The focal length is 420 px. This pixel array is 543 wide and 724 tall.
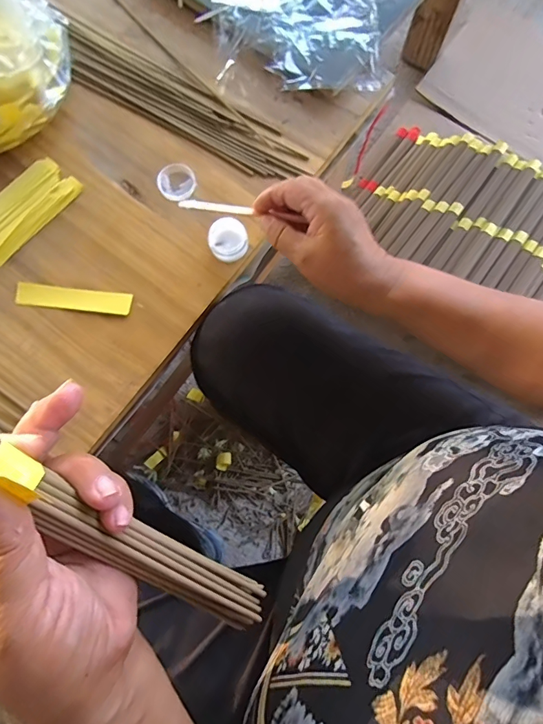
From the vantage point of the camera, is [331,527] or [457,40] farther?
[457,40]

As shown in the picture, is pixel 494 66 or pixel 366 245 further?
pixel 494 66

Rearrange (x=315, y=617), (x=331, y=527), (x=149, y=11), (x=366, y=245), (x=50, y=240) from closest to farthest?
(x=315, y=617) < (x=366, y=245) < (x=331, y=527) < (x=50, y=240) < (x=149, y=11)

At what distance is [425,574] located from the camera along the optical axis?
0.20m

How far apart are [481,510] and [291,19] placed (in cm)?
49.4

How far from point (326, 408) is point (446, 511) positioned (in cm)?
18.2

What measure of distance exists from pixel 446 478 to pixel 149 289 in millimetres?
311

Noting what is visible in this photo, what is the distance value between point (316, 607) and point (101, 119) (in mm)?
498

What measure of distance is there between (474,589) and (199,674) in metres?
0.29

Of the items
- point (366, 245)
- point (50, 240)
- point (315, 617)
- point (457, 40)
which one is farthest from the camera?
point (457, 40)

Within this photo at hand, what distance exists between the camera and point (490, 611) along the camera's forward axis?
16.5 centimetres

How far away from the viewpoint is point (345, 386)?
1.284ft

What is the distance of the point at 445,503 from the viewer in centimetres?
22.0

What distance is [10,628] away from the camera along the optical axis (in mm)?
144

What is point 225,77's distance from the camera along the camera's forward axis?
1.450 feet

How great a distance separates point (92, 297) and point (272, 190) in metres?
0.20

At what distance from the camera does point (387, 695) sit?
17.2 cm

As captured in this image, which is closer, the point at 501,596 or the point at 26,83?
the point at 501,596

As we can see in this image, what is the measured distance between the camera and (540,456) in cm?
22.2

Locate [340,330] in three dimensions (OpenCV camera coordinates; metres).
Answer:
(0.066, -0.031, 0.400)

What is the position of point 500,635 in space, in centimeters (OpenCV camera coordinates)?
(8.5, 10.2, 15.6)

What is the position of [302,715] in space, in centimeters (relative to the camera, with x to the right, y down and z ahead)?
(1.4, 16.5, 19.6)

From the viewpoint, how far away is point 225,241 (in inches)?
16.35
